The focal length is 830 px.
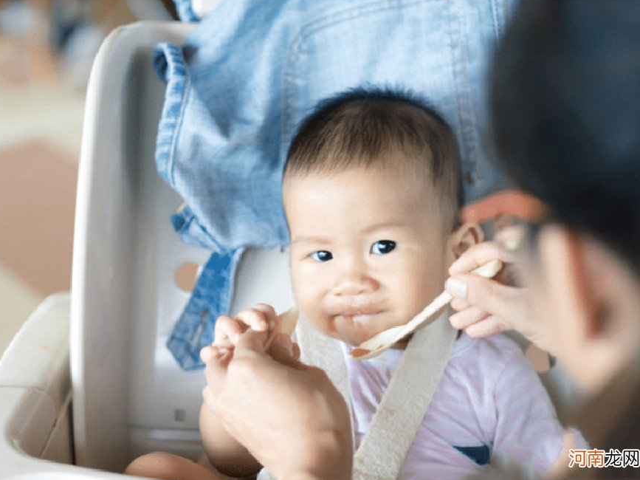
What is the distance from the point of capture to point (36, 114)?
4.91ft

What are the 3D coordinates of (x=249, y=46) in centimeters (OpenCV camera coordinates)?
(-5, -14, 59)

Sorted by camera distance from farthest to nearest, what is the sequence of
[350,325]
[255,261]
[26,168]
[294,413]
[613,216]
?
[26,168]
[255,261]
[350,325]
[294,413]
[613,216]

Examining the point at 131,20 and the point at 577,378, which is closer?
the point at 577,378

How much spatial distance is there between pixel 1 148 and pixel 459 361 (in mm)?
1113

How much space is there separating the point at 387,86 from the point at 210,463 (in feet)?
0.89

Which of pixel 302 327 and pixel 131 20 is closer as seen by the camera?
pixel 302 327

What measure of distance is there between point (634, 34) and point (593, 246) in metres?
0.10

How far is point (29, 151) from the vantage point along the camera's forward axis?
1.40 metres

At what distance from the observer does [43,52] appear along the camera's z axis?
1581mm

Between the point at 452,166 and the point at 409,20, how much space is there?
12 cm

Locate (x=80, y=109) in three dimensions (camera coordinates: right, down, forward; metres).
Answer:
(-0.44, -0.24, 1.51)

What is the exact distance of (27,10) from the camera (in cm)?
153

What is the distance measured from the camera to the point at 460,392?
51cm

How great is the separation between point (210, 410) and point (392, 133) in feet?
0.68

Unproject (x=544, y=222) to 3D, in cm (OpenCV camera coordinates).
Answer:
(11, -1, 41)

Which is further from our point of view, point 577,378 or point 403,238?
point 403,238

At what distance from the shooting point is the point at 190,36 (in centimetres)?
60

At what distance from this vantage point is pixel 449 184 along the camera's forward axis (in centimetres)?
49

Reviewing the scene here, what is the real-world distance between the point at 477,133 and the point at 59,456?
329mm

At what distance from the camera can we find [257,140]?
0.58 metres

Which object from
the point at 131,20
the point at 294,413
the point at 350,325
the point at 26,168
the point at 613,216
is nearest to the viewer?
the point at 613,216

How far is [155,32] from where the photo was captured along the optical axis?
59cm
